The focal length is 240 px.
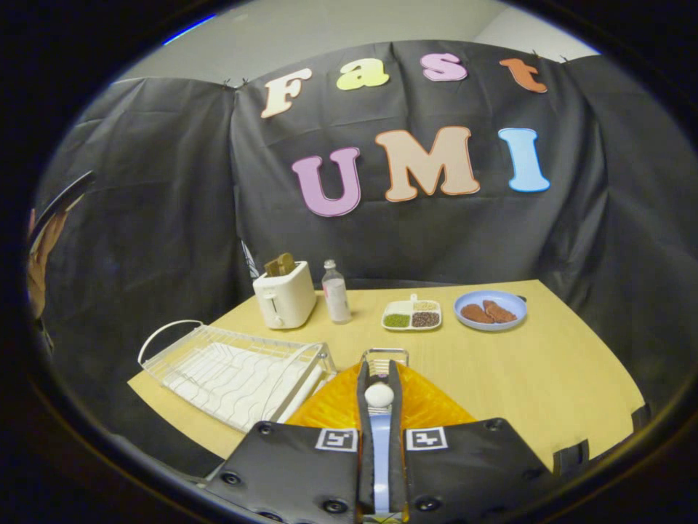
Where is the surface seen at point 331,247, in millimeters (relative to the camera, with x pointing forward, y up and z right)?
(1022, 74, -78)

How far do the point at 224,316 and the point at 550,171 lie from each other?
1406mm

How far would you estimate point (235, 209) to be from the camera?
115.1 centimetres

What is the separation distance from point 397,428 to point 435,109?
1024 millimetres

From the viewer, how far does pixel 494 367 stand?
35.5cm

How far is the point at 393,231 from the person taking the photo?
0.90 meters

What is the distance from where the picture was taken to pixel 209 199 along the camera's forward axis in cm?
101.1

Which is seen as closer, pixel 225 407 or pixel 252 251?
pixel 225 407

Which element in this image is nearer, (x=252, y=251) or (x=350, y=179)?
(x=350, y=179)

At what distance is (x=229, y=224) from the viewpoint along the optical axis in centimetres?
112.1

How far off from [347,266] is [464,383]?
2.466 ft

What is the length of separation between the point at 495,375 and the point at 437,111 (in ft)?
3.23

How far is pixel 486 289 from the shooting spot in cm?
67.3

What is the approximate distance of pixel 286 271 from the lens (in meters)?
0.69

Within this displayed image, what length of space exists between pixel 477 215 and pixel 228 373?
3.114 feet

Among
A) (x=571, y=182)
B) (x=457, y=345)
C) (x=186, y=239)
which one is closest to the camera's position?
(x=457, y=345)

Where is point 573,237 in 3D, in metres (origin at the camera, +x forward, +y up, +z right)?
(0.601, 0.123, 0.842)

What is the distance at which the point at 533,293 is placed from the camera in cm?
56.8

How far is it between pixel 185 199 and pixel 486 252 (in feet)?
4.36

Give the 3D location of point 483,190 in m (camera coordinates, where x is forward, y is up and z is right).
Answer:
(0.724, 0.305, 0.472)

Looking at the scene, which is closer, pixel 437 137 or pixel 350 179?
pixel 437 137

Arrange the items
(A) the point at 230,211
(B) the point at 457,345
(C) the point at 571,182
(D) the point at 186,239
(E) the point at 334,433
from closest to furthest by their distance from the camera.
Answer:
(E) the point at 334,433 → (B) the point at 457,345 → (C) the point at 571,182 → (D) the point at 186,239 → (A) the point at 230,211

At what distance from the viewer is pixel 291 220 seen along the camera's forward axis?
3.458ft
